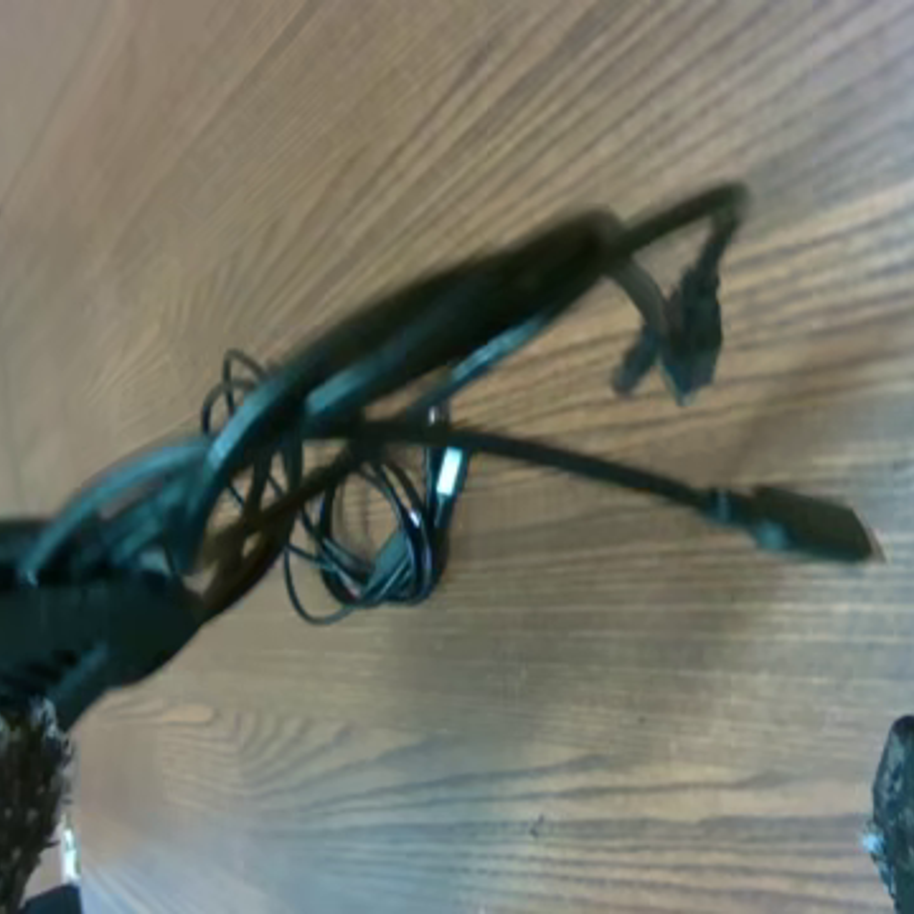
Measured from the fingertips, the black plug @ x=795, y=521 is 18.0cm away.
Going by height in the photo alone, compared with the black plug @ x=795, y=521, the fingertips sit lower.
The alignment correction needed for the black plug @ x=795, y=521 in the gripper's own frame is 9.4cm to the right and 5.0cm down.
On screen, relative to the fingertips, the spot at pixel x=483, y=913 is lower.
